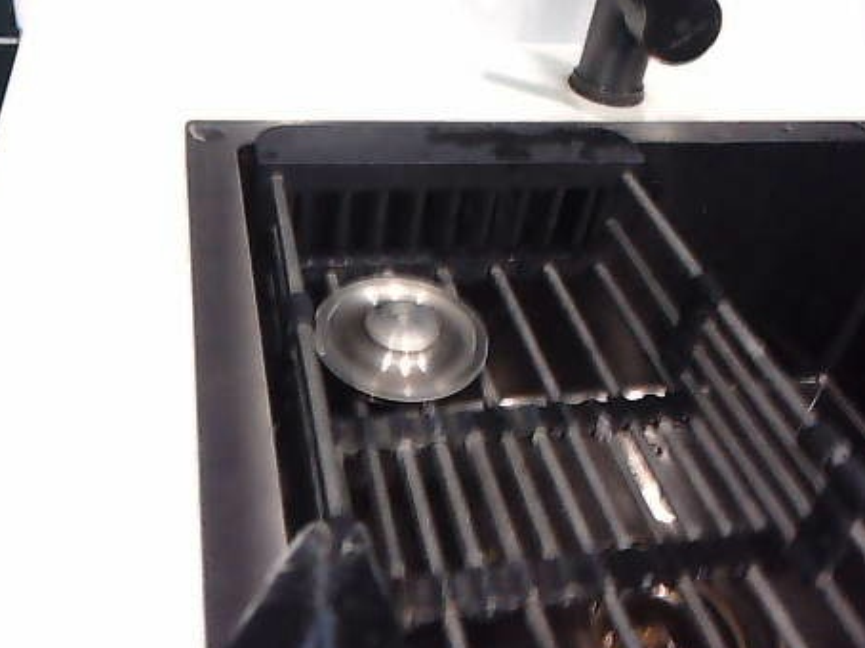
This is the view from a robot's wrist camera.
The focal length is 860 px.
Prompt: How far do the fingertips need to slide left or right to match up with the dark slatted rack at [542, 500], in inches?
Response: 2.4 right

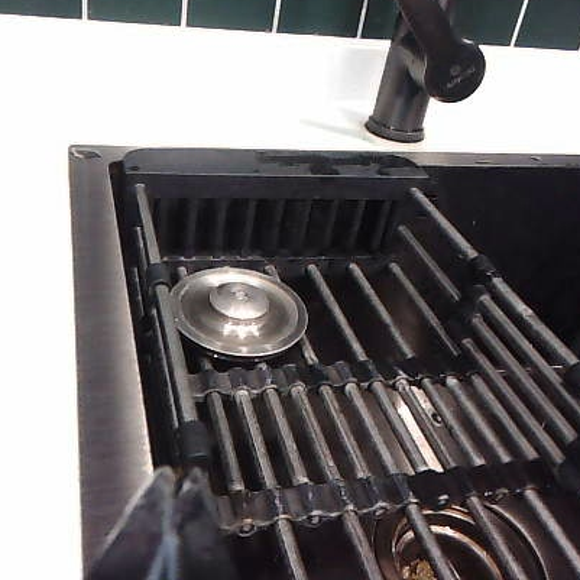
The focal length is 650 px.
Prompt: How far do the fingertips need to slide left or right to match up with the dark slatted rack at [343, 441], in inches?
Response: 2.3 right

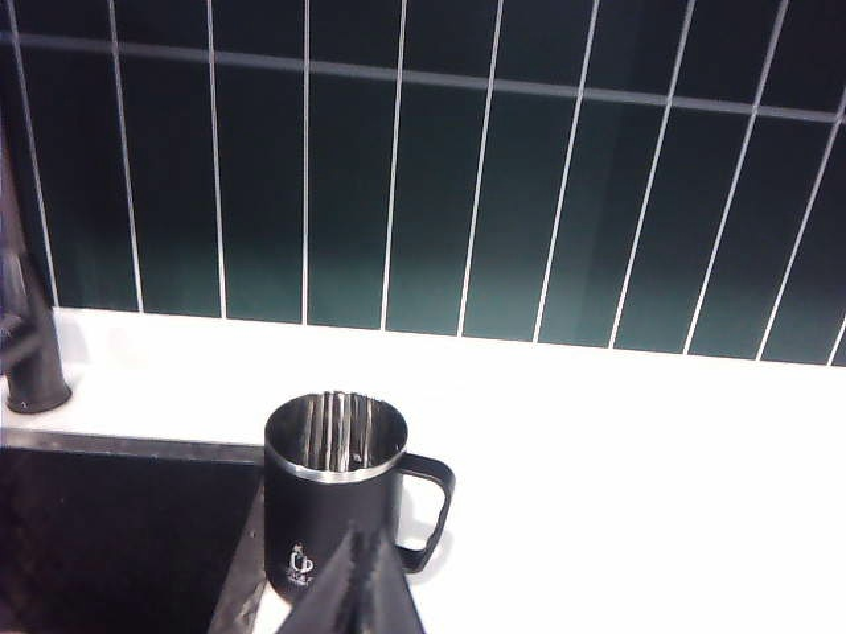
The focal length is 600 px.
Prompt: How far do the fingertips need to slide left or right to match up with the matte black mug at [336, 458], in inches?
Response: 2.3 left

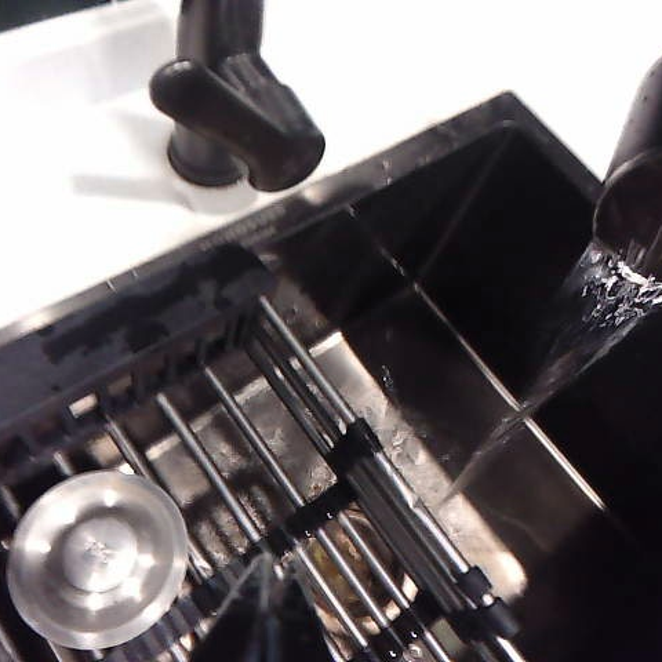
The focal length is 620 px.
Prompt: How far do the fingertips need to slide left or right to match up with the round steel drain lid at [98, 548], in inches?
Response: 4.4 left

